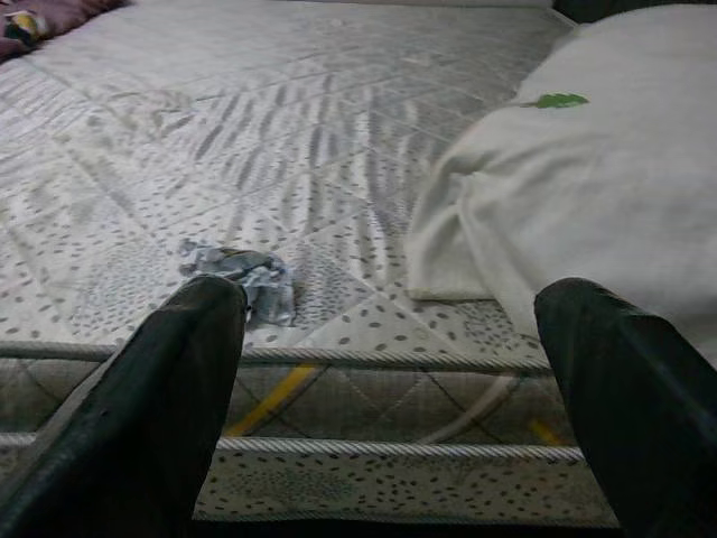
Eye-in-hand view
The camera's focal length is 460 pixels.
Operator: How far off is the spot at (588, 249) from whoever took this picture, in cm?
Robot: 31 centimeters
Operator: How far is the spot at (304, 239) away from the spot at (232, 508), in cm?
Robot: 25 centimeters
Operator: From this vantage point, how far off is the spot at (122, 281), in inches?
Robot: 15 inches
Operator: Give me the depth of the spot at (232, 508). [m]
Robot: 0.41 meters
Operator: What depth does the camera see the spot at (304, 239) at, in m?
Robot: 0.42 meters
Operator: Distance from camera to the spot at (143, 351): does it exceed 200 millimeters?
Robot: no
